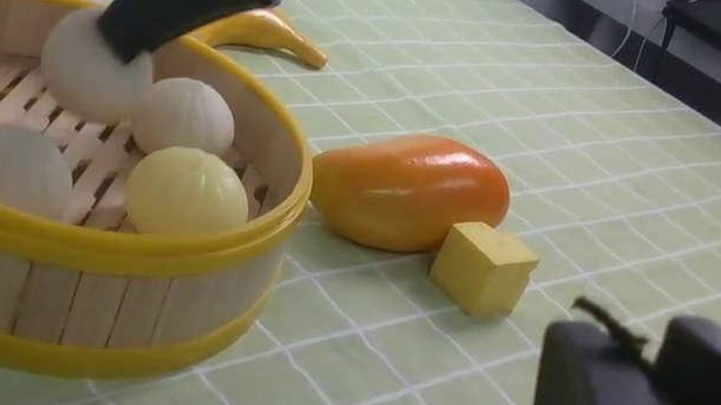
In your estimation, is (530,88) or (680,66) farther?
(680,66)

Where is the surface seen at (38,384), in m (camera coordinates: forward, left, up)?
(0.394, 0.122, -0.069)

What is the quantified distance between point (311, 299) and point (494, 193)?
0.446 ft

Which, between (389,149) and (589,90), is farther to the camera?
(589,90)

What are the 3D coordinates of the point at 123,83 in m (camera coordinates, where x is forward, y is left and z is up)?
(0.477, 0.109, 0.055)

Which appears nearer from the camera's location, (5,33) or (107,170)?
(107,170)

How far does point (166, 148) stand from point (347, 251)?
120 mm

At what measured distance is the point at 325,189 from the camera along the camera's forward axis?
55.5cm

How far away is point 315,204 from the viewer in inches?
22.10

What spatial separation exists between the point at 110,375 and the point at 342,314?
5.29 inches

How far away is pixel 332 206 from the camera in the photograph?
55.6 centimetres

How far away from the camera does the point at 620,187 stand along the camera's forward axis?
791mm

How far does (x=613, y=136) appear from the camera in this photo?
88.0 centimetres

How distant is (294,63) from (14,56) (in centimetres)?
25.5

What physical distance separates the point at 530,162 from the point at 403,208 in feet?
0.781

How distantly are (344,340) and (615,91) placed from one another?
572mm

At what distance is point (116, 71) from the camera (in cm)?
47.3

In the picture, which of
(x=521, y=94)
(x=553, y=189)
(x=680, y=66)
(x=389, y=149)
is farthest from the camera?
(x=680, y=66)

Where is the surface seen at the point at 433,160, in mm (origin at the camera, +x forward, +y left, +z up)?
(575, -39, 22)

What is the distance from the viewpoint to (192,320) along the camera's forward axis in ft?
1.383

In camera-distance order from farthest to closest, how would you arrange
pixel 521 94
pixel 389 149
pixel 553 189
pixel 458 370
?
pixel 521 94 → pixel 553 189 → pixel 389 149 → pixel 458 370

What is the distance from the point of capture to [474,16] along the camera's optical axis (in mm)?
1036

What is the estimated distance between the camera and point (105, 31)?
462 mm
